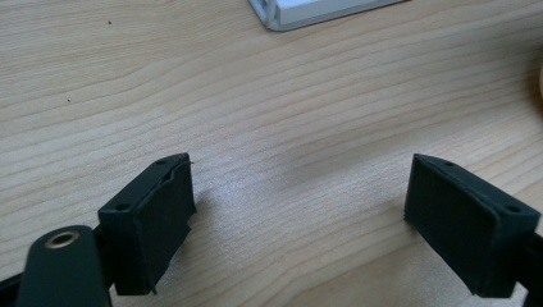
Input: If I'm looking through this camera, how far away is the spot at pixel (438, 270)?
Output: Depth: 9.3 cm.
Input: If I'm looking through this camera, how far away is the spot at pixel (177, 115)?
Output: Depth: 12.4 cm.
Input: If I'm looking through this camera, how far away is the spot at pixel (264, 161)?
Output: Depth: 11.3 cm.
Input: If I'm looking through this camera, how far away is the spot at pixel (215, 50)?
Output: Depth: 14.3 cm.
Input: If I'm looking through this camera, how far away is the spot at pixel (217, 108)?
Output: Depth: 12.5 cm.
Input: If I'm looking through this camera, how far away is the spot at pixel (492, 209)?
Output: Depth: 6.1 cm.
